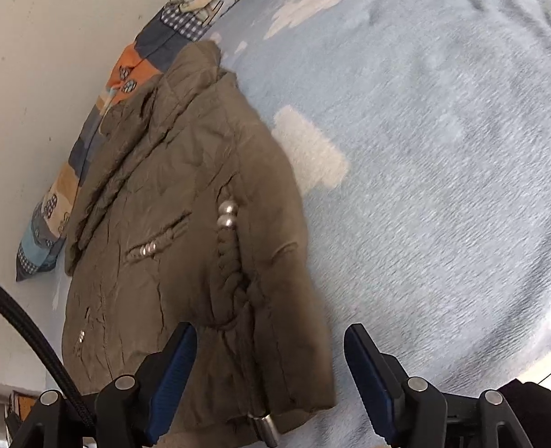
What's the camera depth reading for the patchwork pillow at (165,31)? Roughly is fine.
Approximately 22 inches.

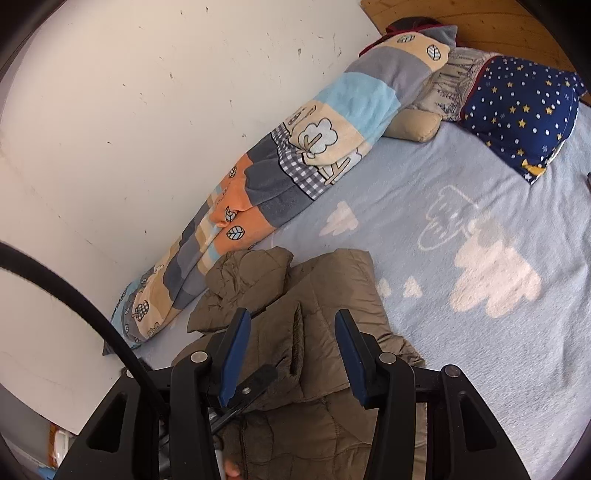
What's the camera depth reading for the wall at (147,110)? Roughly is fine.
Approximately 25 inches.

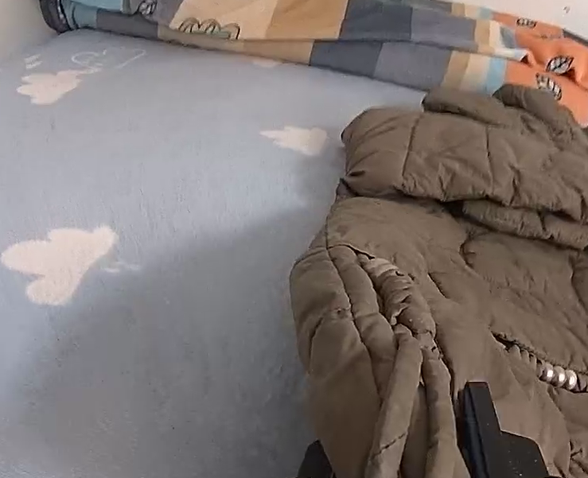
What's the camera depth reading for the spot at pixel (25,124)? Roughly is fine.
Approximately 21 inches.

